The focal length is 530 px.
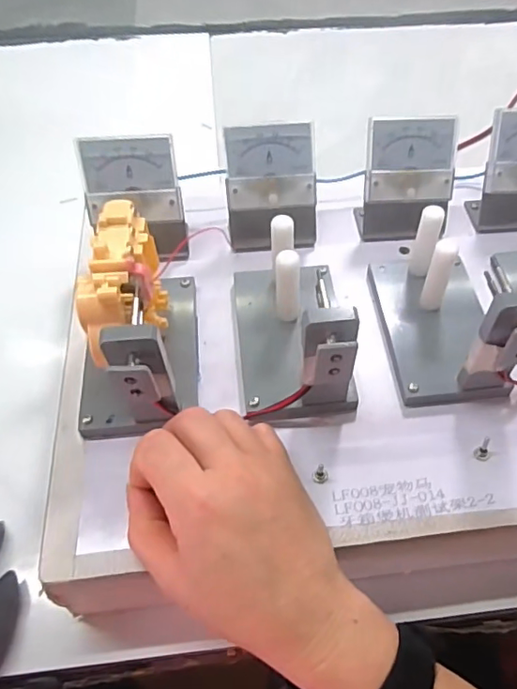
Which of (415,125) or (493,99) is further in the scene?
(493,99)

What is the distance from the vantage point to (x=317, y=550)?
0.245m

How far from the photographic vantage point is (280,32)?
80.2cm

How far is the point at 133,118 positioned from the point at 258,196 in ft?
1.138

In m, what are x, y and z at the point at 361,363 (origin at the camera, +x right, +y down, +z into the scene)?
(0.069, 0.014, 0.346)

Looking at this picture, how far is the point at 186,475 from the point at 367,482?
11.1 cm

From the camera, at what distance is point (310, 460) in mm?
303

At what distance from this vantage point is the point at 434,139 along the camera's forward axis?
39.1 cm

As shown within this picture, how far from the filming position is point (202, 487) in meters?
0.238

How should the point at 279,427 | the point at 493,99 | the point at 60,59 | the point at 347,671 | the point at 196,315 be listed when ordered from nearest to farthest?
1. the point at 347,671
2. the point at 279,427
3. the point at 196,315
4. the point at 493,99
5. the point at 60,59

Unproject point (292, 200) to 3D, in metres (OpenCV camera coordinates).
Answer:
(0.026, -0.100, 0.397)

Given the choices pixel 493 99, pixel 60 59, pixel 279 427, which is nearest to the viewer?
pixel 279 427

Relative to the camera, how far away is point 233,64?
742mm

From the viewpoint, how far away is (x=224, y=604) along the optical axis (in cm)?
22.7

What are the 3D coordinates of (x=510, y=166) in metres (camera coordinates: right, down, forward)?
(0.188, -0.129, 0.398)

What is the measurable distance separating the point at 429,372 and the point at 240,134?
0.679ft

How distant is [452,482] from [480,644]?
448 millimetres

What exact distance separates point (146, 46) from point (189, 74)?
3.92 inches

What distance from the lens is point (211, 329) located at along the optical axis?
0.370 metres

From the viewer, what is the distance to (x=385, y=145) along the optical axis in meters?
0.394

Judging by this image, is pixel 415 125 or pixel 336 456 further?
pixel 415 125

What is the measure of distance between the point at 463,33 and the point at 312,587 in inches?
31.37

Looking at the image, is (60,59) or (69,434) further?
(60,59)
